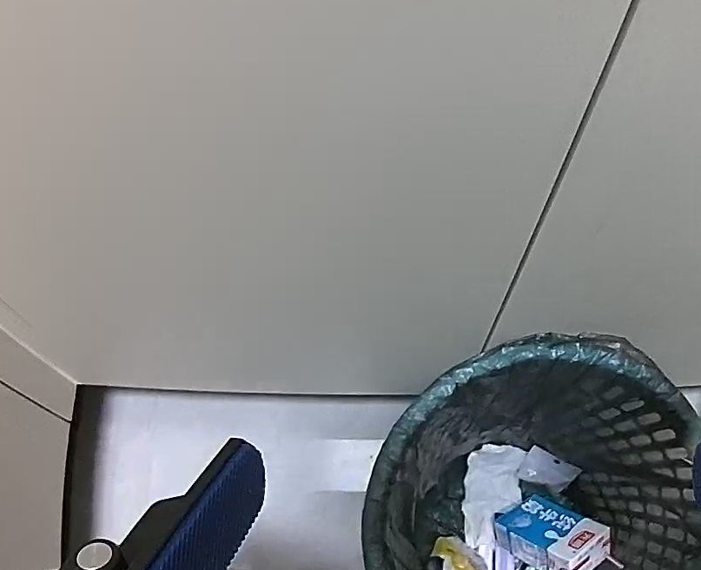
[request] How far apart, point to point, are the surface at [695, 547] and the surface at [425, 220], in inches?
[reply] 13 inches
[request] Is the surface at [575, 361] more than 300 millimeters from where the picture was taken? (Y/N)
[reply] Y
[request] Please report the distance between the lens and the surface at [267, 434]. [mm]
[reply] 613 millimeters
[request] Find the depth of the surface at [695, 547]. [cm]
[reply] 31 centimeters
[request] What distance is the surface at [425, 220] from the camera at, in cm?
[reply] 26 centimeters
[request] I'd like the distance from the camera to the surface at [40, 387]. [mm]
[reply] 475 millimeters
